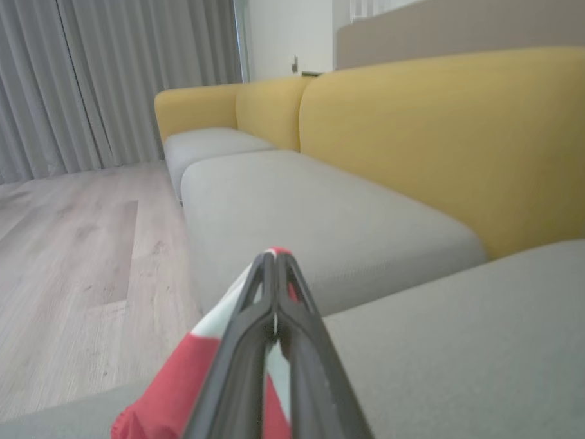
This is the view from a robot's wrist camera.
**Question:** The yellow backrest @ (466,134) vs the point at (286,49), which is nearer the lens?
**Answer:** That would be the yellow backrest @ (466,134).

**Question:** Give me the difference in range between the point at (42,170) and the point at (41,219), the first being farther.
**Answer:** It's 1.02 metres deeper.

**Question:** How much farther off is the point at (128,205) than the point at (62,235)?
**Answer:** It's 0.41 metres deeper.

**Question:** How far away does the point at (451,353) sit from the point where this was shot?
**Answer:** That's 0.31 metres.

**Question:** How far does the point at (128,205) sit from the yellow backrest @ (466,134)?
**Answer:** Somewhere around 1.90 metres.

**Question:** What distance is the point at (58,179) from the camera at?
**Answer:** I'd estimate 2.72 metres.

